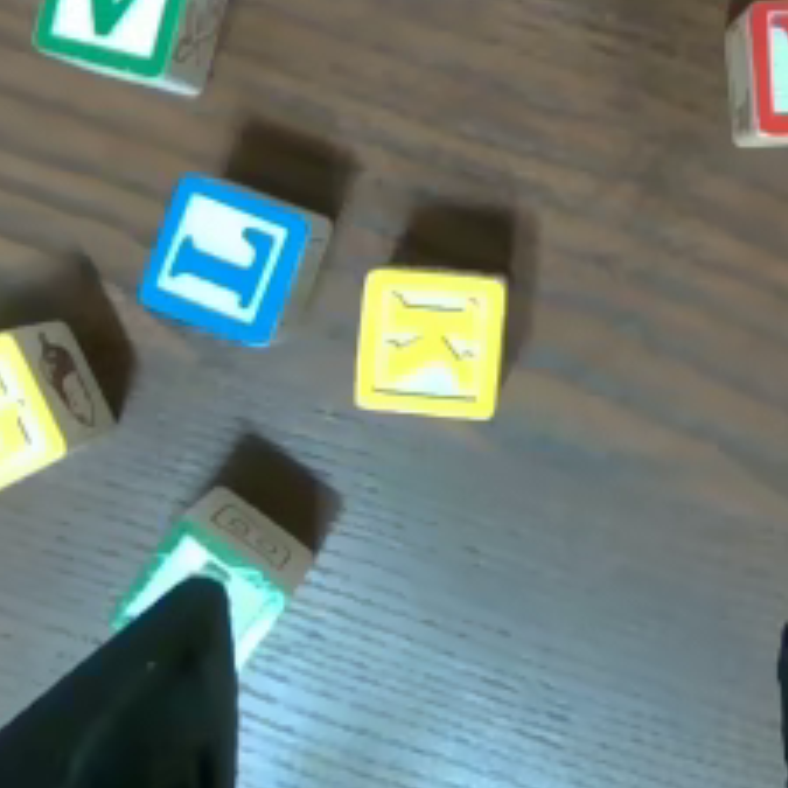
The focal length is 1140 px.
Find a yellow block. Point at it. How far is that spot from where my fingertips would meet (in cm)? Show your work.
Where the fingertips would meet: at (491, 645), depth: about 9.5 cm
Yellow block: at (429, 365), depth: about 24.3 cm
Forward = object depth - fingertip depth = 24.3 - 9.5 = 14.8 cm
Right of the fingertips: about -1.5 cm
Down from the fingertips: about -0.8 cm
Straight-line distance = sqrt(forward^2 + right^2 + down^2) = sqrt(14.8^2 + (-1.5)^2 + (-0.8)^2) = 14.9 cm
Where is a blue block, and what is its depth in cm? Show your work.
Pixel: (232, 236)
Edge pixels: (158, 235), (292, 287)
Size in pixels = sqrt((292 - 158)^2 + (287 - 235)^2) = 144 px
Real size: about 3.1 cm
Depth = focal length * real size / size in pixels = 1140 * 3.1 / 144 = 24.5 cm
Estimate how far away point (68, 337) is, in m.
0.270
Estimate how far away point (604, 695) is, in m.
0.273
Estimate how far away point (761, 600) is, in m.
0.272
